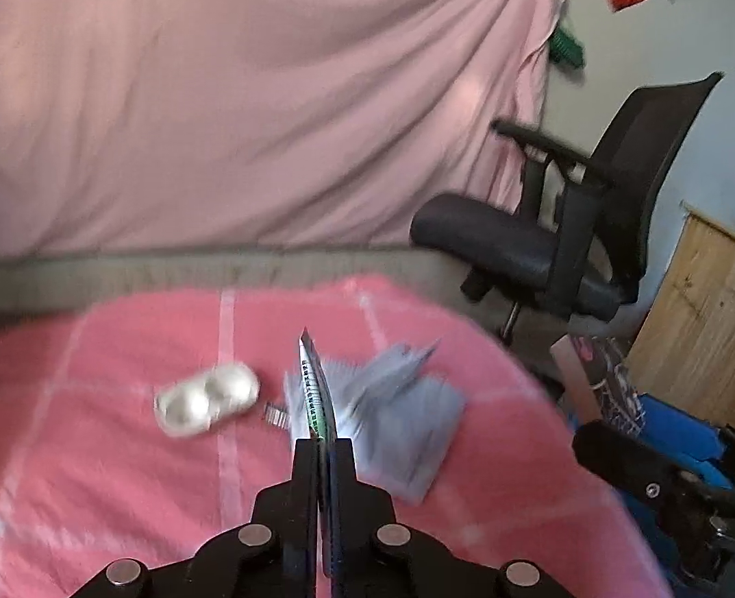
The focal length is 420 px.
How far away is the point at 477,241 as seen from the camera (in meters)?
0.692

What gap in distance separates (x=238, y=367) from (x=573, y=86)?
1.462 meters

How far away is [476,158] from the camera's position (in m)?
1.175

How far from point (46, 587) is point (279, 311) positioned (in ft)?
0.747

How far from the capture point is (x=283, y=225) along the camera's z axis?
111.5 centimetres

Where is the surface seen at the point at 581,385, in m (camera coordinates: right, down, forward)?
(0.085, 0.031, 0.148)

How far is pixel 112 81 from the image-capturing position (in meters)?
0.791

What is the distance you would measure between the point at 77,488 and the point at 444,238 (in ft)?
2.143

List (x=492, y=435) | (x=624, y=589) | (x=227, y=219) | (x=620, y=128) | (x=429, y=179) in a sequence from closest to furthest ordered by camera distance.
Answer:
(x=624, y=589)
(x=492, y=435)
(x=620, y=128)
(x=227, y=219)
(x=429, y=179)

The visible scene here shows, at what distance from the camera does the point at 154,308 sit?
0.267m

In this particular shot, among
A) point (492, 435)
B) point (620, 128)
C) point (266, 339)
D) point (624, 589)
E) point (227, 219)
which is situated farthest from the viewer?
point (227, 219)

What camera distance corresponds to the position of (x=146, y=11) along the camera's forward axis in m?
0.742

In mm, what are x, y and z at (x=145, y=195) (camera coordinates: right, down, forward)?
(-560, -281, 954)

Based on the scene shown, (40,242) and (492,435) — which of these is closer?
(492,435)

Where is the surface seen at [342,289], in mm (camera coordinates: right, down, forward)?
(-20, -8, 347)

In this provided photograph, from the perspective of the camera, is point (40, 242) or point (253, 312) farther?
point (40, 242)

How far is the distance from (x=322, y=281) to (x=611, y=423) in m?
1.170

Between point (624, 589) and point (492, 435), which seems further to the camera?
point (492, 435)

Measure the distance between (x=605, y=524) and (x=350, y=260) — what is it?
3.736ft

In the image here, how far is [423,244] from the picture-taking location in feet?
2.393

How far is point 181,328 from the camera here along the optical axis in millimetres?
255

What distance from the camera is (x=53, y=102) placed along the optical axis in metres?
0.741

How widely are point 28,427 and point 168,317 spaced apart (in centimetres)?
12.6
